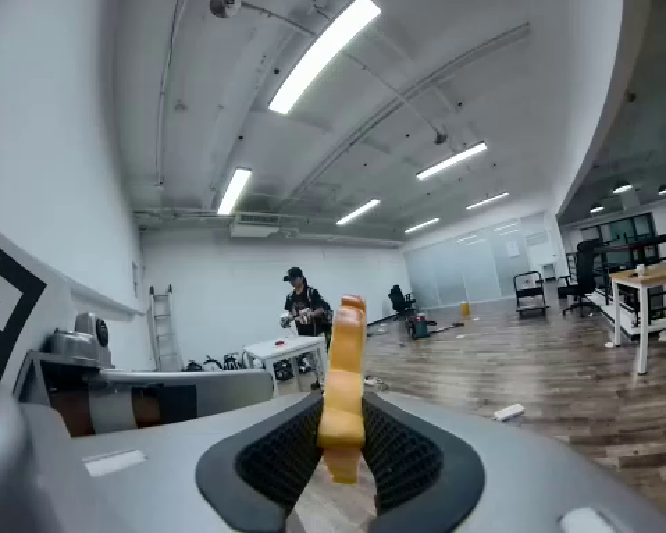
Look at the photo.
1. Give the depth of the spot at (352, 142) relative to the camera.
10.1 feet.
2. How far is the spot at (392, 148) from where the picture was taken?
12.3 feet.
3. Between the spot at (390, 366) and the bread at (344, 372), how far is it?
9.7 feet.
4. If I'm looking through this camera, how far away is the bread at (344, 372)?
0.4 feet.
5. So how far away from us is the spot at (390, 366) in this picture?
8.6 feet.
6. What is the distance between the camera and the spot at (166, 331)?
10.0 feet.
